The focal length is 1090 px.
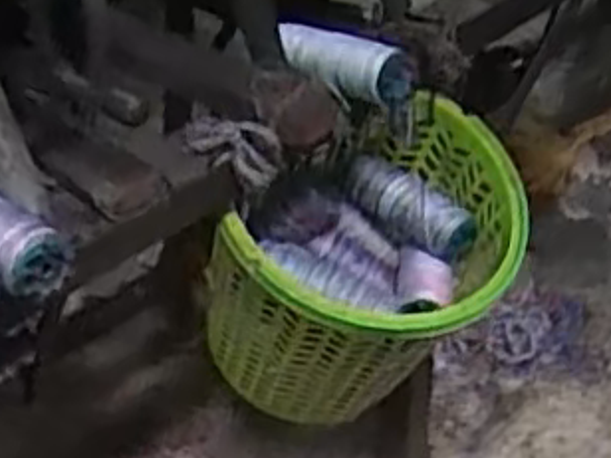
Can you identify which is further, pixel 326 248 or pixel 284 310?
pixel 326 248

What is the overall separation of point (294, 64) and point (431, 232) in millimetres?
238

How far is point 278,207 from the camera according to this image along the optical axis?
3.543 ft

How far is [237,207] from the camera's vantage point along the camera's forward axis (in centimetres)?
93.4

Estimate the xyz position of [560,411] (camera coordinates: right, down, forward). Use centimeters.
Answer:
(35.5, 25.4, 153.2)

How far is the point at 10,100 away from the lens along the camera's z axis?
808 mm

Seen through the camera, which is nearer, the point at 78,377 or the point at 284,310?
the point at 284,310

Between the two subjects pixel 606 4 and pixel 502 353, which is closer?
pixel 502 353

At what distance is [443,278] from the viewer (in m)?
1.049

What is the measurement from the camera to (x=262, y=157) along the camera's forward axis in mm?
891

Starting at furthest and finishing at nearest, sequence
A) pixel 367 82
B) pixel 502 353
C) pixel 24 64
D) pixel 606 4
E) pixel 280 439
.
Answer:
1. pixel 606 4
2. pixel 502 353
3. pixel 280 439
4. pixel 367 82
5. pixel 24 64

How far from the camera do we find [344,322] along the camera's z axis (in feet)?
3.054

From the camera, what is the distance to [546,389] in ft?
5.125

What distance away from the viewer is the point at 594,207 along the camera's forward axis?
1.875 meters

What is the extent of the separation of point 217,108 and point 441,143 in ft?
0.796

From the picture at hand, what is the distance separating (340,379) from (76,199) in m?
0.334

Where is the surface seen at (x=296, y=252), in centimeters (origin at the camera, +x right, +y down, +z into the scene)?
(-0.9, 2.3, 104.7)

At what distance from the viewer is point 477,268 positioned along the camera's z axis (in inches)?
41.23

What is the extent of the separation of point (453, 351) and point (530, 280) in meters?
0.214

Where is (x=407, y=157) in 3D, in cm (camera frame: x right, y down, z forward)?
(10.3, -7.2, 110.7)

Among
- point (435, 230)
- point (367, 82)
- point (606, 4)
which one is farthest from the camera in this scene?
point (606, 4)

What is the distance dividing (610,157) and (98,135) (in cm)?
127.0

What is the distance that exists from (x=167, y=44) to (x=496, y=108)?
2.163 feet
